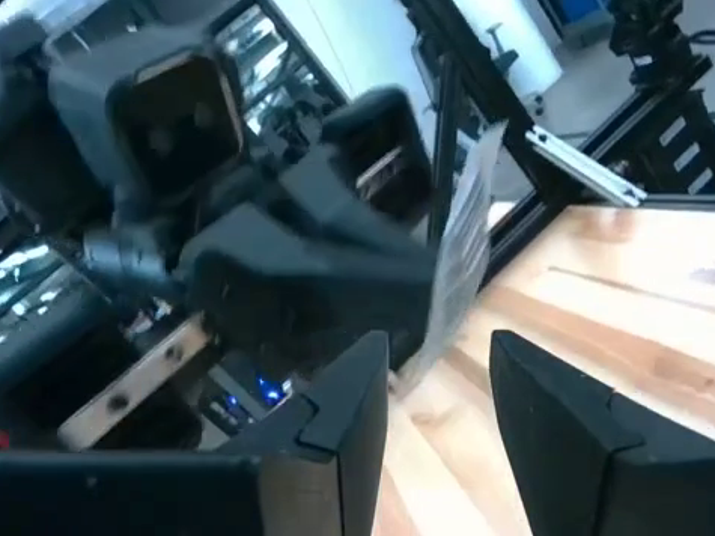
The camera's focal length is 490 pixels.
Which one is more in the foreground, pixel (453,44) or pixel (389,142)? Pixel (389,142) is closest.
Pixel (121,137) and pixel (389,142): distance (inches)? Estimated: 4.3 inches.
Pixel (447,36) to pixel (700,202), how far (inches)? Estimated: 12.0 inches.
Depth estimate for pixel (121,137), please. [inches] Looks like 6.5 inches.
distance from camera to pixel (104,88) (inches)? It's 6.3 inches away.
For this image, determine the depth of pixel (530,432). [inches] Estimated at 3.2 inches.
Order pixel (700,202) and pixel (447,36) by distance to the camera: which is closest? Pixel (700,202) is in front.
